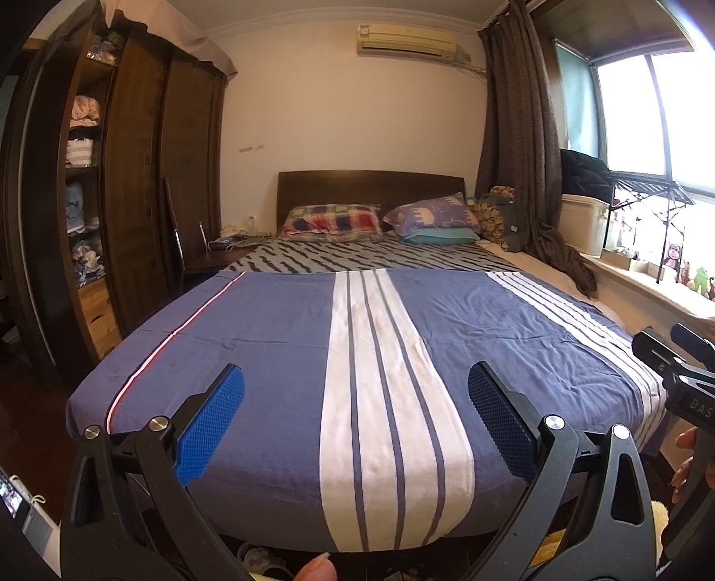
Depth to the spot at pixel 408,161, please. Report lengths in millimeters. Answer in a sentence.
The spot at pixel 408,161 sits about 1977 mm away.

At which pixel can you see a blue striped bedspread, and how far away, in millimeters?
277,339, 584 mm

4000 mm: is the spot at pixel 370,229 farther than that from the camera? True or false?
false

